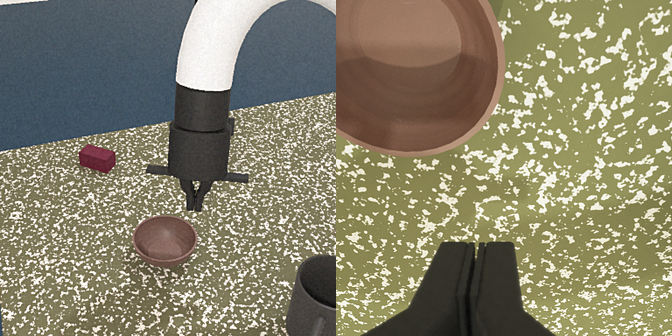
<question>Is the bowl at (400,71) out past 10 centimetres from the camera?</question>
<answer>Yes</answer>
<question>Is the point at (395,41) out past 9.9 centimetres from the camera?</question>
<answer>Yes</answer>
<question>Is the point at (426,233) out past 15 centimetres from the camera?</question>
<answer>Yes</answer>
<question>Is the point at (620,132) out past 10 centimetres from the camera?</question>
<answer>Yes</answer>
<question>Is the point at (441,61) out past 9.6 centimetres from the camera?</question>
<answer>Yes</answer>
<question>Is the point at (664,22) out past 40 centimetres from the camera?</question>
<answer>No</answer>
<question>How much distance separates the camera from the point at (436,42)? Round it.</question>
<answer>17 centimetres</answer>
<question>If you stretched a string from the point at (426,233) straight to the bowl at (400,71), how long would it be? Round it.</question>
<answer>12 centimetres</answer>
